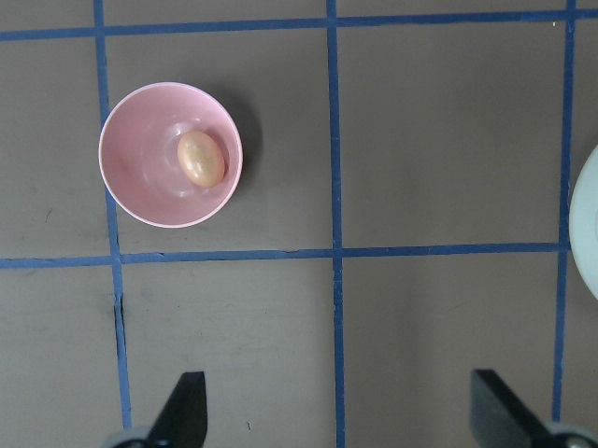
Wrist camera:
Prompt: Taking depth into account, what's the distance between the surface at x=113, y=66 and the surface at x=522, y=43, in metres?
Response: 0.422

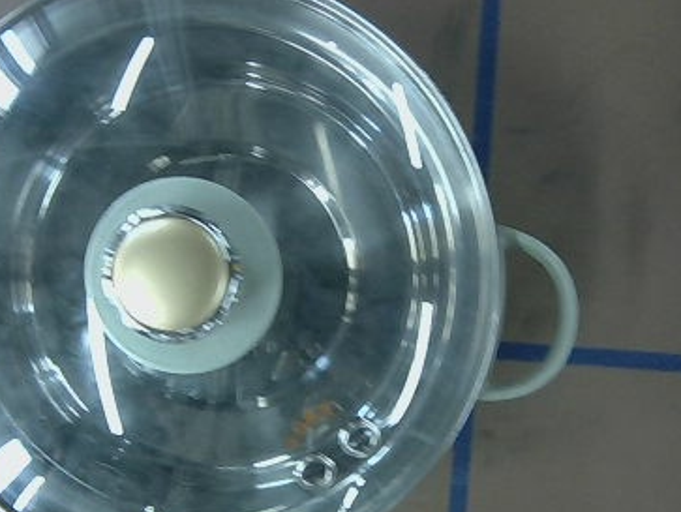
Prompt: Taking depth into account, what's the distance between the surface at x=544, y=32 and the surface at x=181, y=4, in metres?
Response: 0.218

